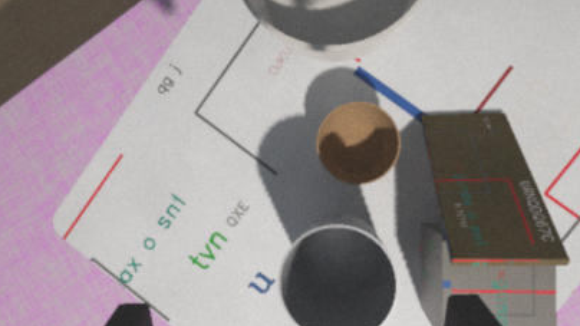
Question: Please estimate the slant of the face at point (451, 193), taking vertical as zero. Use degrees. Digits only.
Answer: 44

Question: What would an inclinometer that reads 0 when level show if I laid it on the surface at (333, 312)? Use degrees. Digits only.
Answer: 89

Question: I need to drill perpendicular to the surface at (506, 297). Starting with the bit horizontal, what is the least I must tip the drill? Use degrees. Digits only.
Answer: 90

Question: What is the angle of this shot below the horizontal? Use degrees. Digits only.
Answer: 82

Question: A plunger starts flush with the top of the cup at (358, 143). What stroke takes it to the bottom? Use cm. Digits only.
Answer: 3.6

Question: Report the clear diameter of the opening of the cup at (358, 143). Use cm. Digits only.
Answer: 5.2

